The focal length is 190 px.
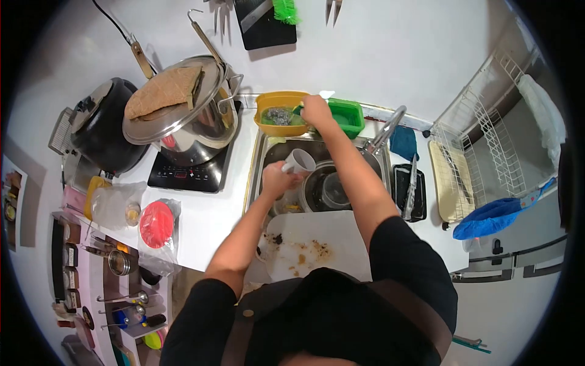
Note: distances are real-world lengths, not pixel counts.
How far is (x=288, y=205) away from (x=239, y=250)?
15.12 inches

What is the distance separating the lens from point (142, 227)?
45.1 cm

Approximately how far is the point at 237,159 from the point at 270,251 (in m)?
0.30

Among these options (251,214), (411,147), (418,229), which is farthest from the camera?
(411,147)

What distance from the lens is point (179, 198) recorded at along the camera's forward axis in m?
0.53

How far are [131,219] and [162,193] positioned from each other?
157 mm

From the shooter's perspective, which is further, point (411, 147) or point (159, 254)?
point (411, 147)

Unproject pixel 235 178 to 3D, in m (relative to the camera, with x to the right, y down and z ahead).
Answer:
(-0.162, -0.021, 0.566)

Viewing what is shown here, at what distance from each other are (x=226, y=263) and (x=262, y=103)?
507 millimetres

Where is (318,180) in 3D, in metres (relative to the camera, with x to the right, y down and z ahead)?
(0.121, -0.017, 0.712)

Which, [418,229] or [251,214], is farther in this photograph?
[418,229]

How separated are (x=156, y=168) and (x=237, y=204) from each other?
314 mm

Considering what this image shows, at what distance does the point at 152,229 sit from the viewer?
1.490 ft

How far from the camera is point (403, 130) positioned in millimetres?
619

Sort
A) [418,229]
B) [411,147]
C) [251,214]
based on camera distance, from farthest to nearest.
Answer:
1. [411,147]
2. [418,229]
3. [251,214]

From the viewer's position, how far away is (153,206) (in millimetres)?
482

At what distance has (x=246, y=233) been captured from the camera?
376mm

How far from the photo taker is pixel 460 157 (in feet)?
1.83

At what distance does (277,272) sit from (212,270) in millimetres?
196

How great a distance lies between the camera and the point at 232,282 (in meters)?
0.30

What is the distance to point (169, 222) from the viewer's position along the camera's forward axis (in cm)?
46.7

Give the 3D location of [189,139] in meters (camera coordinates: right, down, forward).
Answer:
(-0.293, -0.137, 0.495)

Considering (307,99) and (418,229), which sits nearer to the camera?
(307,99)
